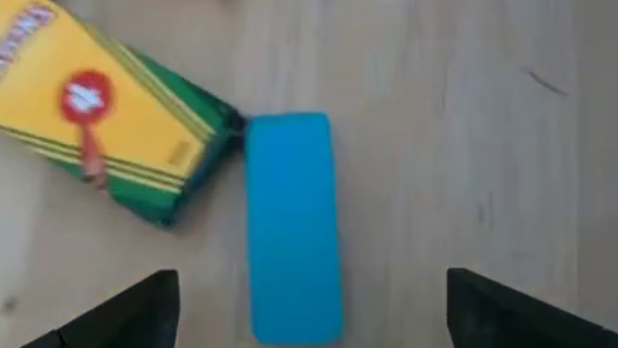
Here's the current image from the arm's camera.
Input: If you covered the half of the photo that does show the yellow crayon box near (137, 131), which half would stay visible, left or right?
Output: right
Input: Where should a text box go to avoid covering the yellow crayon box near (137, 131), left or right?
Output: right
